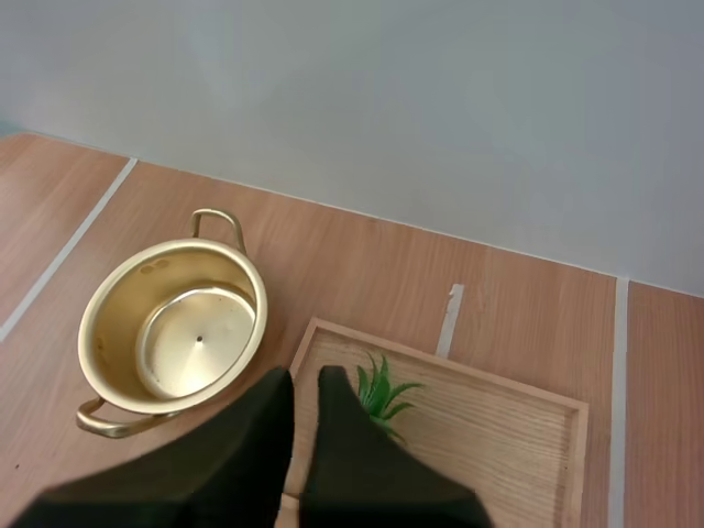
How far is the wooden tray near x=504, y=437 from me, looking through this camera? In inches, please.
That's 14.7 inches.
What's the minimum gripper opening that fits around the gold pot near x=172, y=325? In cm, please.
16.4 centimetres or so.
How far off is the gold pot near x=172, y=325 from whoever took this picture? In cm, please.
44.7 centimetres, roughly.
